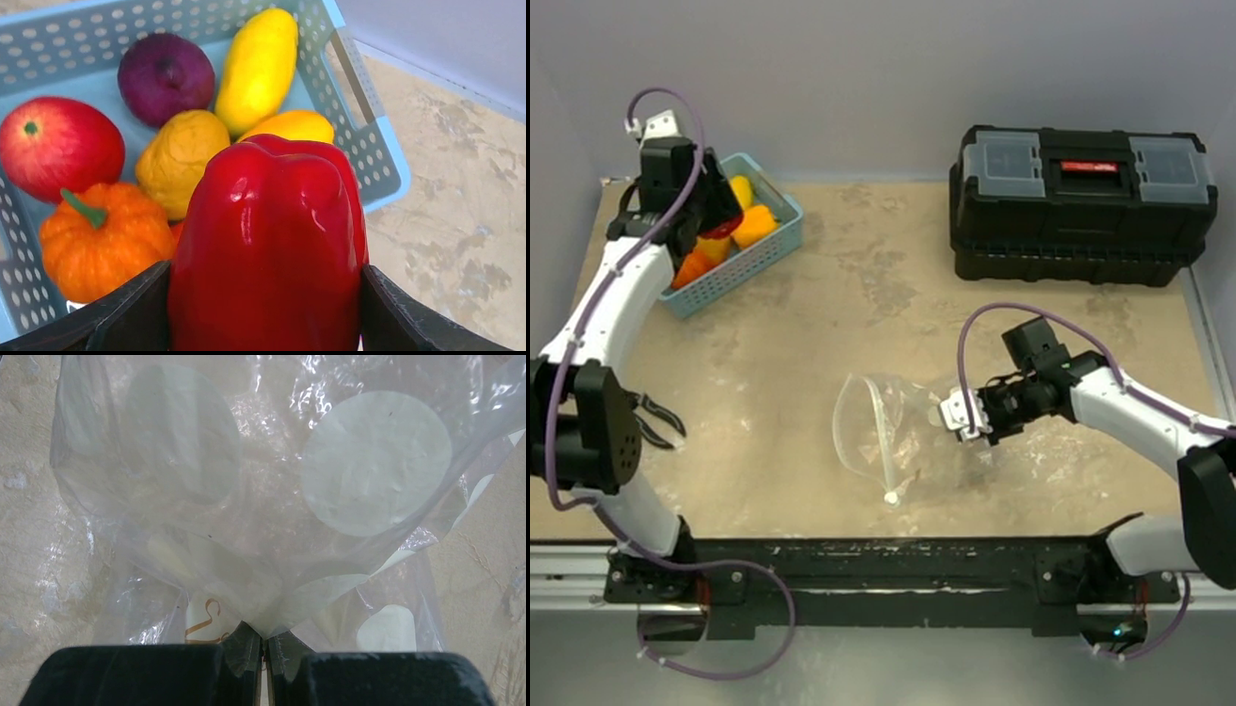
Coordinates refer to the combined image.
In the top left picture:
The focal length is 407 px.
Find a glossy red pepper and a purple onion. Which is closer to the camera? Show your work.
Glossy red pepper: at (265, 268), depth ~ 11.7 cm
Purple onion: at (165, 77), depth ~ 30.5 cm
Compare the depths: 11.7 < 30.5
Closer to the camera: glossy red pepper
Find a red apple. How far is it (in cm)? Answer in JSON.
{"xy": [58, 146], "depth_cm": 26.0}
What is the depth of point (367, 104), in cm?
32.3
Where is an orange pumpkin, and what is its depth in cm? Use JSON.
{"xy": [105, 245], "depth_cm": 24.8}
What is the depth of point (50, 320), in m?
0.284
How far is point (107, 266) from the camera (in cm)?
24.5
